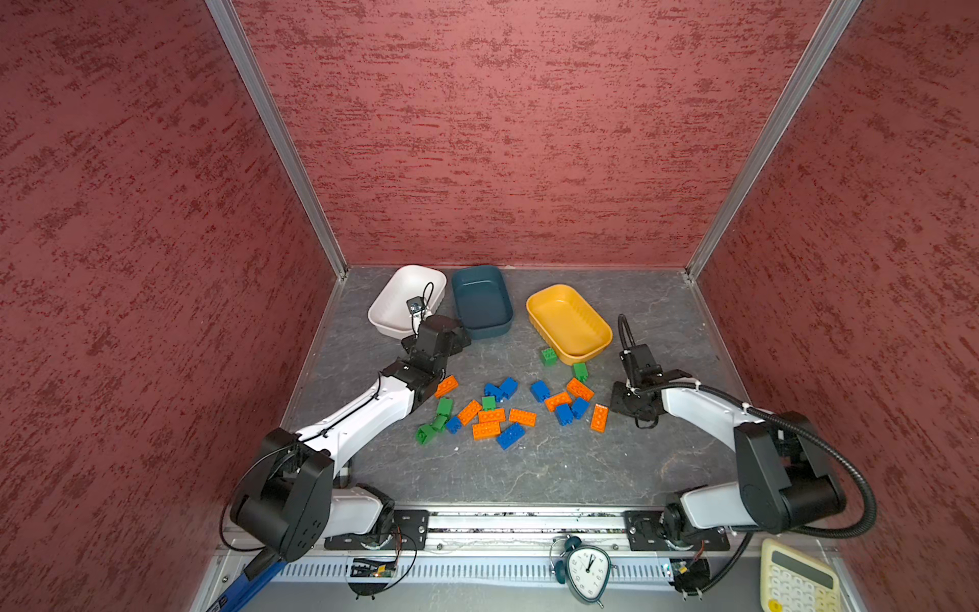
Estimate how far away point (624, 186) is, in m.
1.023
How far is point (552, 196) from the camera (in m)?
1.046
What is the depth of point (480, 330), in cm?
104.9
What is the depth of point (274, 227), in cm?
92.0
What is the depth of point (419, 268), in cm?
116.0
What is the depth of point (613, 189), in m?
1.030
